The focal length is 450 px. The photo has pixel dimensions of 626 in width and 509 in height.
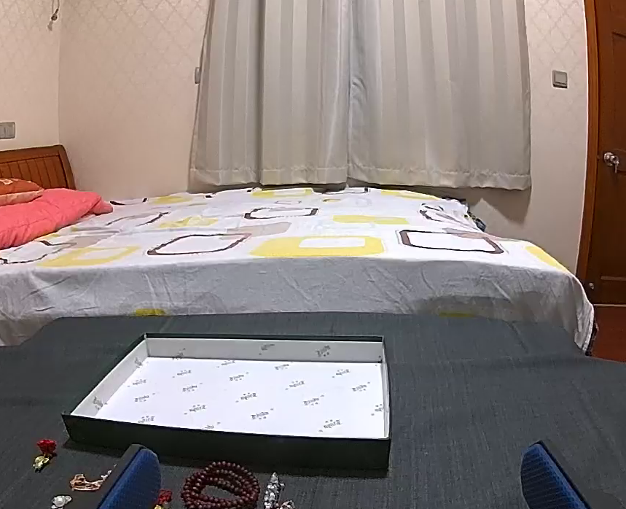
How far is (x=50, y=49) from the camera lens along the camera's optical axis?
2102mm

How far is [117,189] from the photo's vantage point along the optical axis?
7.678 ft

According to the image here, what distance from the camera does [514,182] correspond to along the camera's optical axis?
203.6cm

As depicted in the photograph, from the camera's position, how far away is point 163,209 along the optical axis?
1.760 m

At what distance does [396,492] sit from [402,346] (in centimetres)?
31.7

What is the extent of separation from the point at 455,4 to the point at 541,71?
1.804 feet

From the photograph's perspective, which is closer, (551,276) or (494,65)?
(551,276)

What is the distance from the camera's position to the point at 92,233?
132.7 centimetres

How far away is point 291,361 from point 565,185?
2.089 metres

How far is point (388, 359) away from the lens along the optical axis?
0.576 meters

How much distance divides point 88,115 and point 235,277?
2.045m

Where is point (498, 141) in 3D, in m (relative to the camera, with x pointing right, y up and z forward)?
(0.881, 0.577, 2.002)

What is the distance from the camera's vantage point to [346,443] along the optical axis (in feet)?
1.135

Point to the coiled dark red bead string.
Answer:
(220, 491)

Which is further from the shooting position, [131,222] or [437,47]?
[437,47]

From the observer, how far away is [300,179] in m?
2.146

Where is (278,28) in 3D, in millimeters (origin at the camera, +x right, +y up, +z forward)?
(-181, 1108, 1976)

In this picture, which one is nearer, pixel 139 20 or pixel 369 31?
pixel 369 31
